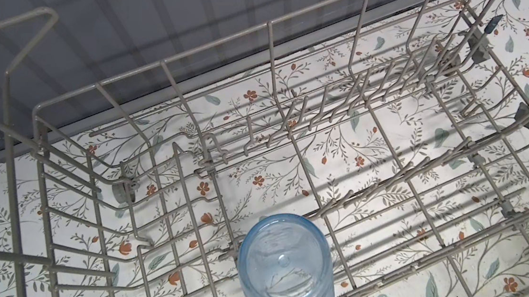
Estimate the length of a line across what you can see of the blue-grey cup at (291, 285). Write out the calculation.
True size ≈ 6.0 cm
Opposite edges: (244, 296), (333, 277)
Size in pixels = √((333 − 244)² + (296 − 277)²) = 91 px
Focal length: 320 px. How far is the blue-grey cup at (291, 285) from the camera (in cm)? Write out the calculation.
Distance = focal length × true size ÷ size in pixels = 320 × 6.0 ÷ 91 = 21.1 cm
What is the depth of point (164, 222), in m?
0.411
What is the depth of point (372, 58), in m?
0.495
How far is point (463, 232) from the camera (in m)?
0.394
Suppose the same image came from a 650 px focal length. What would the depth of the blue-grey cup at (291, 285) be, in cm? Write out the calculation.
Distance = focal length × true size ÷ size in pixels = 650 × 6.0 ÷ 91 = 42.9 cm
